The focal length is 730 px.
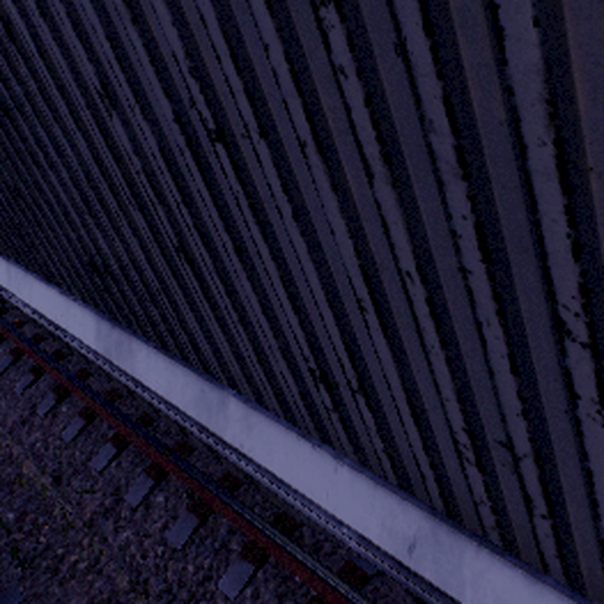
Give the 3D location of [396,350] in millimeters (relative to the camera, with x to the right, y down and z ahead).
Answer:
(337, 165, 2586)

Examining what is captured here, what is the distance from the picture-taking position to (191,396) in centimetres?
459

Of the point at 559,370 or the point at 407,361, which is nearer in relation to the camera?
the point at 559,370

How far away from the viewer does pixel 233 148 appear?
2639 mm

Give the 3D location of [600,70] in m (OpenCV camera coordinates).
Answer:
(0.58, -0.45, 1.37)

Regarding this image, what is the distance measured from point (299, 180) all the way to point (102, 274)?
3.02 metres

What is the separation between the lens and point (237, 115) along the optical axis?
8.24ft

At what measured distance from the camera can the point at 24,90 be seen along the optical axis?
4.04m

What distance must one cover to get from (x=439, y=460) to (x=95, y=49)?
86.3 inches

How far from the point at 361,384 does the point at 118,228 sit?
1975 mm

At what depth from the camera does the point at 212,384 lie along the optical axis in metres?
4.40

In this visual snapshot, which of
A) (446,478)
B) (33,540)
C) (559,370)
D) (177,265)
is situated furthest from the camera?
(33,540)

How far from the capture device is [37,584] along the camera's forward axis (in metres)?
6.18

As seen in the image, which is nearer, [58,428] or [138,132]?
[138,132]

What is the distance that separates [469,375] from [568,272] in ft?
2.37

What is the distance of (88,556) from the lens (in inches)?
248

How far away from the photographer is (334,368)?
313 cm

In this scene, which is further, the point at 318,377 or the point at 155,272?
the point at 155,272

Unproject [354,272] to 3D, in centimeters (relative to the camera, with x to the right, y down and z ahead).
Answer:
(18, -11, 246)

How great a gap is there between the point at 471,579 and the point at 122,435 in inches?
195

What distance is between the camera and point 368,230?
7.58ft

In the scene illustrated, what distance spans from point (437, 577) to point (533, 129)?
2121 mm

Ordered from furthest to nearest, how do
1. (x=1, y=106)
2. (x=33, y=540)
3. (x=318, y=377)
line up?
(x=33, y=540), (x=1, y=106), (x=318, y=377)
